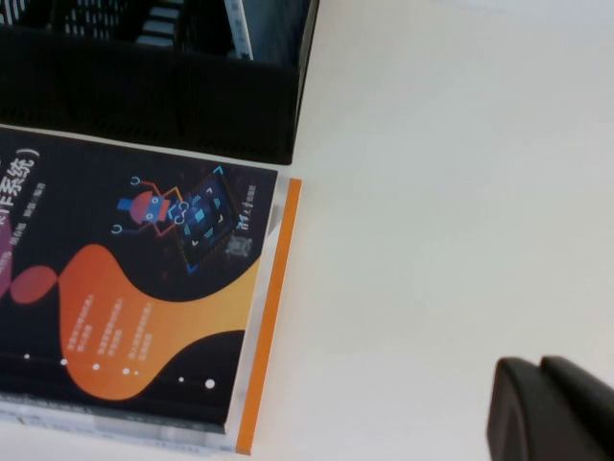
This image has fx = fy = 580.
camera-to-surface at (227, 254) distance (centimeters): 32.2
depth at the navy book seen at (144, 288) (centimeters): 30.7
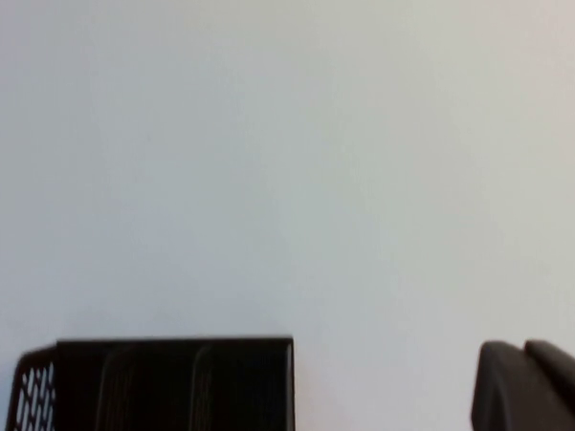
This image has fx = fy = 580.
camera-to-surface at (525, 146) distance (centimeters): 59.7
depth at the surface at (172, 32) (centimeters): 61.5
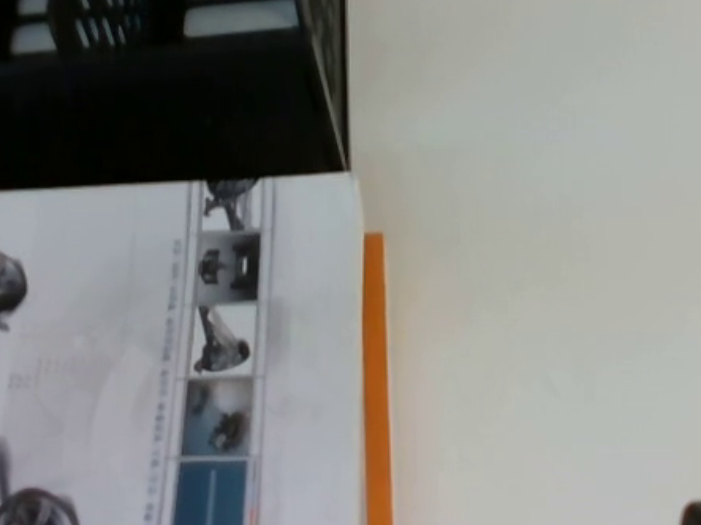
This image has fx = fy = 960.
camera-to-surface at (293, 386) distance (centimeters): 25.9
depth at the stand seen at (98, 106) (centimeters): 31.4
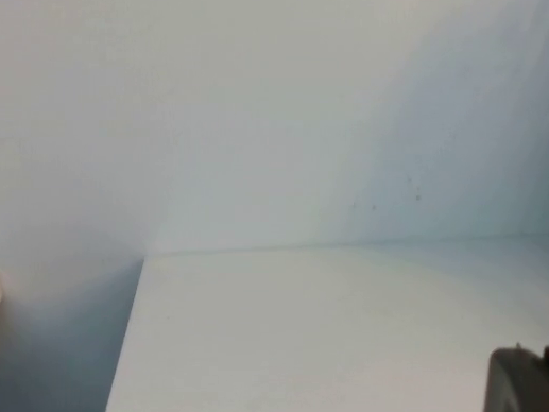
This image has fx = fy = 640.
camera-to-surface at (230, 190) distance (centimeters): 58.3
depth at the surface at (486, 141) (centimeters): 59.2
